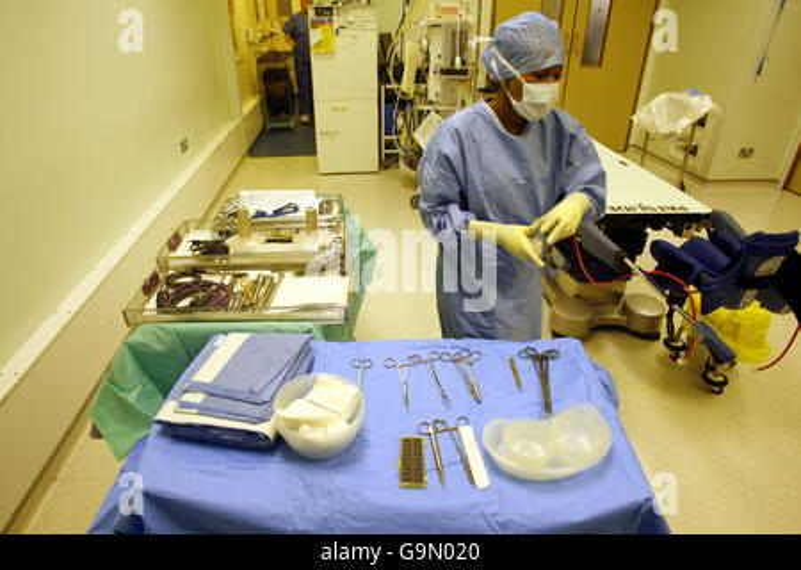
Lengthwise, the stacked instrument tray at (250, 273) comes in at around five hundred sixty-nine millimetres.
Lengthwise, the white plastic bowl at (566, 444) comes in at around two hundred twelve millimetres.
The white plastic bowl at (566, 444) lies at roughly nine hundred fifty-eight millimetres from the camera.
